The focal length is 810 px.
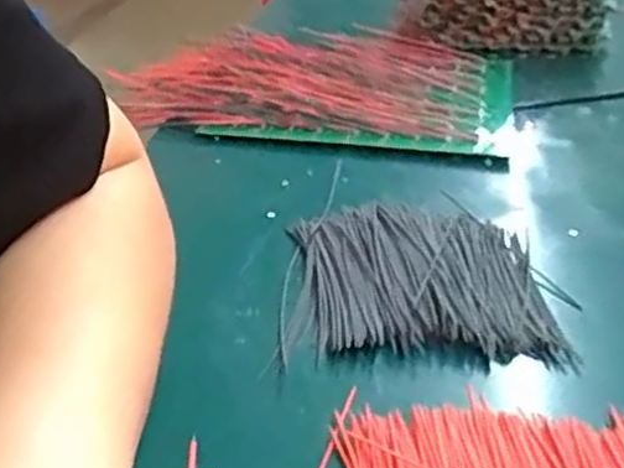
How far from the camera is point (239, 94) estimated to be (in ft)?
1.993

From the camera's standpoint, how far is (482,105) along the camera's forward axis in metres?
0.617

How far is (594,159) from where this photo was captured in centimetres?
55.5

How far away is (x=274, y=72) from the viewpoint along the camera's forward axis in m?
0.628

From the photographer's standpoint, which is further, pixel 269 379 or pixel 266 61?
pixel 266 61

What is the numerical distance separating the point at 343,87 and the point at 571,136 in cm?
16.6

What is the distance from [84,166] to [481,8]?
1.673 ft

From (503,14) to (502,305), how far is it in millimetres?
392

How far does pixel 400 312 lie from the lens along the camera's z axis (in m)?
0.387

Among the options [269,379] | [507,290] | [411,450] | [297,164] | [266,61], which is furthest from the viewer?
[266,61]

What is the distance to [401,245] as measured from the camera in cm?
43.1

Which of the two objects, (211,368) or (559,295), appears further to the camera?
(559,295)

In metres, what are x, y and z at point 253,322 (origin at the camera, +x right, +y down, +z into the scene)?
(-0.029, 0.043, 0.391)

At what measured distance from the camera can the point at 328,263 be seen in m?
0.430

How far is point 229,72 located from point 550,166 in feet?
0.824

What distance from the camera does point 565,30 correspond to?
0.724m

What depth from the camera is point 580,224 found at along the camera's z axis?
487mm

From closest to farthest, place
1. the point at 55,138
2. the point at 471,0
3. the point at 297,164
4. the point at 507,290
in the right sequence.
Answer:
the point at 55,138 < the point at 507,290 < the point at 297,164 < the point at 471,0

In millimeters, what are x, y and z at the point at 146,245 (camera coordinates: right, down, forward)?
(-64, 5, 305)

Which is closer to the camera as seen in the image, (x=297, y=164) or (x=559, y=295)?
(x=559, y=295)

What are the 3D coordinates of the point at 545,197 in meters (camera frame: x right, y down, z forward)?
(0.136, -0.021, 0.512)

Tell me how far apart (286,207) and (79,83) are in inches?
8.08

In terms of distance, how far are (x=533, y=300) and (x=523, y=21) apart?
0.382 m
